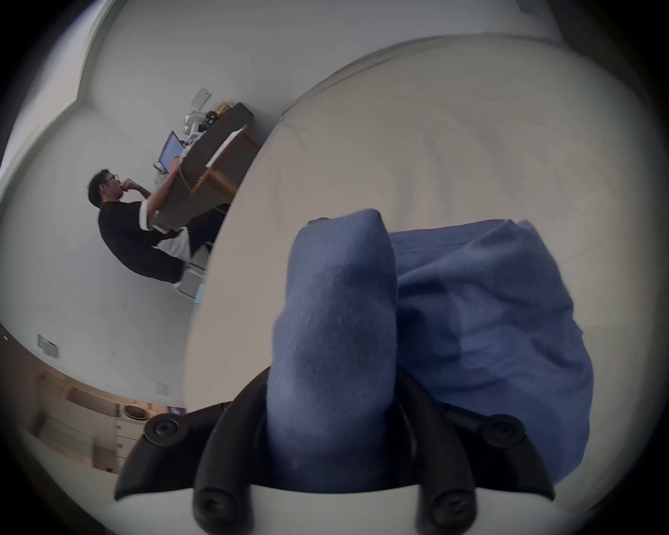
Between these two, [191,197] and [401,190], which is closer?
[401,190]

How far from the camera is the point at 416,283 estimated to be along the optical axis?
121mm

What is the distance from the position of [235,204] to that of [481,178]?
0.559 meters

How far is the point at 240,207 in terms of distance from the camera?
461 millimetres

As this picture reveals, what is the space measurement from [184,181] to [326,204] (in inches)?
39.27

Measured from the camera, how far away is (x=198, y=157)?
688 millimetres

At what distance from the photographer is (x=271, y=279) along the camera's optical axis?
0.251m

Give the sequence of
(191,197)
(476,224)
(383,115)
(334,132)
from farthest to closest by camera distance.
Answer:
(191,197) → (334,132) → (383,115) → (476,224)

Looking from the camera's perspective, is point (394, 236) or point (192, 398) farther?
point (192, 398)

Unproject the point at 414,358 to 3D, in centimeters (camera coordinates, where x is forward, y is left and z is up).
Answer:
(11.0, -5.0, -5.6)

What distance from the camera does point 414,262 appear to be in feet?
0.451

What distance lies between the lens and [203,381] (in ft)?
0.883

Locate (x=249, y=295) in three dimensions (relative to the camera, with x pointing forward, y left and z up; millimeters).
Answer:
(268, 124, -39)

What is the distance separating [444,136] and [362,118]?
19.7cm

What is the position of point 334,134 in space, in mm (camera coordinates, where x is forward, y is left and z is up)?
(333, 1, 263)

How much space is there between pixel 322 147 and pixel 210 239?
966mm

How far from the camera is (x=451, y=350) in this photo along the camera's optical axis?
0.099m

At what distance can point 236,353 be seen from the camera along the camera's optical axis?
9.30 inches

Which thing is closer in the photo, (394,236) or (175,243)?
(394,236)

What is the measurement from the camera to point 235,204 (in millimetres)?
503

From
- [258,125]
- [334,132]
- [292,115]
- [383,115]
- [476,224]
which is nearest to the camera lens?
[476,224]

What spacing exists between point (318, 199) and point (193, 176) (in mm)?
929

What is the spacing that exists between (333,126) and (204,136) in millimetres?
792
